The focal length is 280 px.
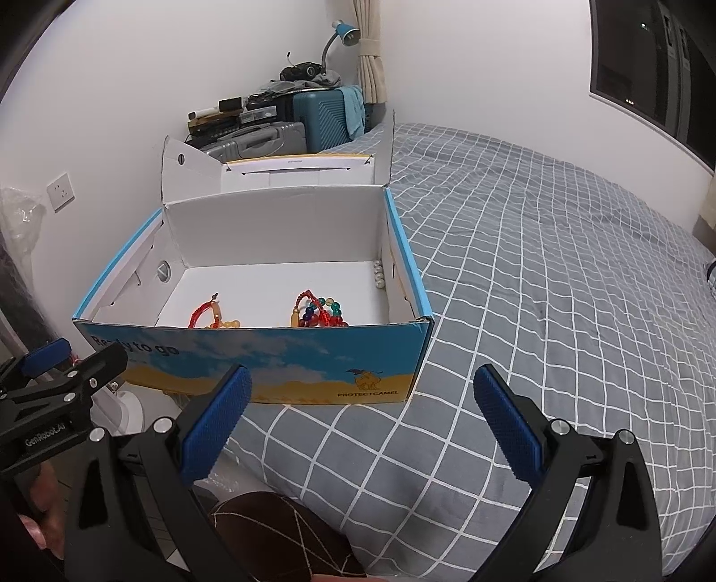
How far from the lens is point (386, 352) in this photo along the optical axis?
186 mm

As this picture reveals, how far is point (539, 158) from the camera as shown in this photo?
2.878 ft

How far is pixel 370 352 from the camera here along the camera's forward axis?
0.607ft

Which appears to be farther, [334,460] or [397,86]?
[397,86]

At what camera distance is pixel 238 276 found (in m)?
0.379

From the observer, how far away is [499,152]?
0.910 m

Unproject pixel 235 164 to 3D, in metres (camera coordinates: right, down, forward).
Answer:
(-0.288, -0.282, 0.515)

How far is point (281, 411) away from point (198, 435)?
0.188 metres

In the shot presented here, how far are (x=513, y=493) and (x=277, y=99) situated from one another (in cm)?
121.8

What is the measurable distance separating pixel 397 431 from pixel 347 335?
0.115 m

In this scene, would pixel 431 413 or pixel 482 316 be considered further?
pixel 482 316

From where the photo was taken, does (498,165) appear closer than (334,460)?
No

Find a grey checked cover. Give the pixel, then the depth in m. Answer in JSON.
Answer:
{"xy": [560, 291], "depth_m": 0.364}

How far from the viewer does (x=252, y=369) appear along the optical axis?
0.192 m

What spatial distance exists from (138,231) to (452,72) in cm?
127.8

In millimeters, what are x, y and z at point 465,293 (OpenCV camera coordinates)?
(134, 3, 355)

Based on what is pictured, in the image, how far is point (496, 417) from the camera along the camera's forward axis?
8.7cm

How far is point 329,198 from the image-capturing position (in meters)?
0.340
